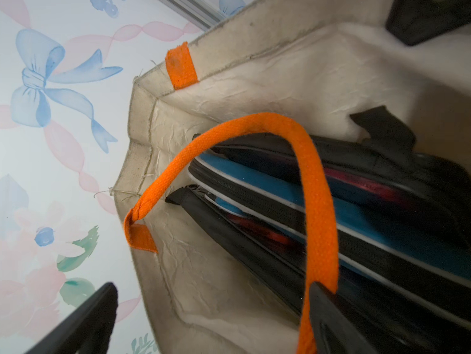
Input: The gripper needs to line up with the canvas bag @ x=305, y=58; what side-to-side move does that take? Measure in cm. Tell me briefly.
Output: Around 5.6 centimetres right.
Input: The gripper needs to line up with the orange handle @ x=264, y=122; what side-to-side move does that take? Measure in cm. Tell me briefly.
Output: Around 3.6 centimetres right.
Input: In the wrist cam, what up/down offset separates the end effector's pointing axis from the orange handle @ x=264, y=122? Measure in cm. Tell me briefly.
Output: 5.1 centimetres up.
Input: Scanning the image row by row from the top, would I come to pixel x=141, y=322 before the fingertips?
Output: No.
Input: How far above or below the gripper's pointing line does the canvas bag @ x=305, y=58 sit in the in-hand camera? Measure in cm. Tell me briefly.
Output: Moving 9.0 centimetres up aligns it.
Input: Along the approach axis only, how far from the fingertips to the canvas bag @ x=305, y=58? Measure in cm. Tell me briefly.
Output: 8.1 centimetres forward.
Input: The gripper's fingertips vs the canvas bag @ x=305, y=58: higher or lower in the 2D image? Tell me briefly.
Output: In the 2D image, the gripper's fingertips appear lower than the canvas bag @ x=305, y=58.
